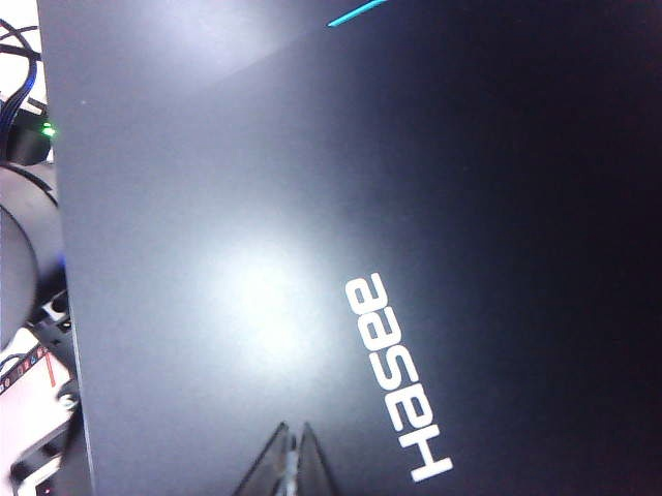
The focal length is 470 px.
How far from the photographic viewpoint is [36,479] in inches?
9.07

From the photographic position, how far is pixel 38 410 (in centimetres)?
49.5

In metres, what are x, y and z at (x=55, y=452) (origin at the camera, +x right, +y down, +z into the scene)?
(-0.140, 0.102, 0.234)

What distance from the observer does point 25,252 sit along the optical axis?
0.144 m

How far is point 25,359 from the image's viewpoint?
0.521 metres

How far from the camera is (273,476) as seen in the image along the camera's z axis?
0.079m

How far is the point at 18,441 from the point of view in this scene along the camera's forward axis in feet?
1.680

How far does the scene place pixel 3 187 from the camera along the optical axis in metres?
0.147

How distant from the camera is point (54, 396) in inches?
18.99

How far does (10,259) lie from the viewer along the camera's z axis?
5.54 inches
